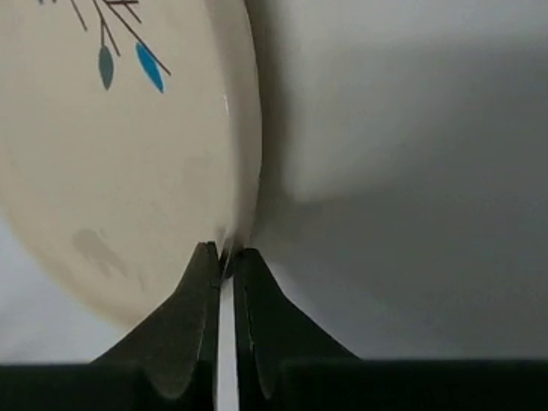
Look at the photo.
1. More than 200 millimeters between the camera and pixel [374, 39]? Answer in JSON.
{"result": false}
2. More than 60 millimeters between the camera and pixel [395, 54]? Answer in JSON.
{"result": true}
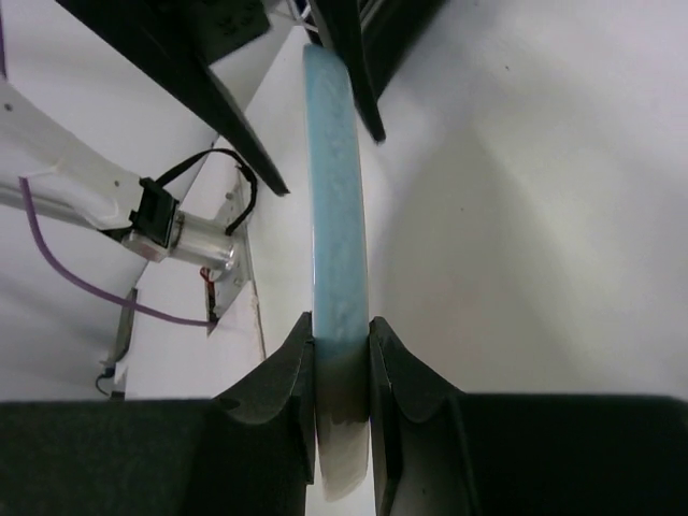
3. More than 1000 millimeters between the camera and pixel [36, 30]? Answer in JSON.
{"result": false}
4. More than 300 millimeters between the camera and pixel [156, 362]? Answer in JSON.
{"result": true}
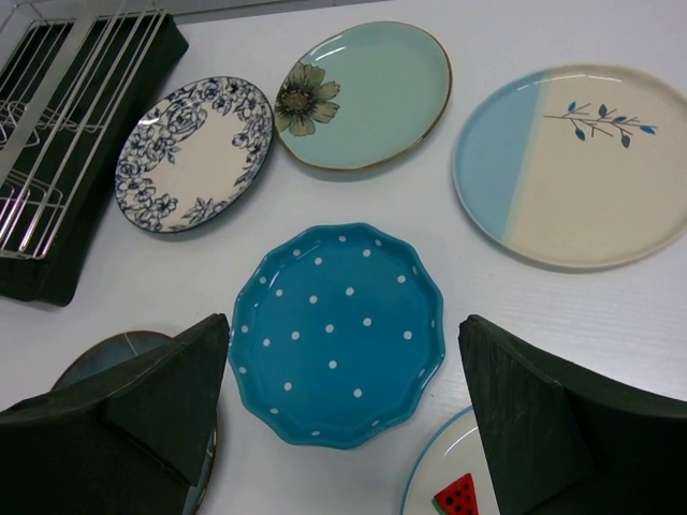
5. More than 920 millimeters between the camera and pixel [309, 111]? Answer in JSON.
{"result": false}
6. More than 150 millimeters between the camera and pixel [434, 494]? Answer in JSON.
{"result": true}
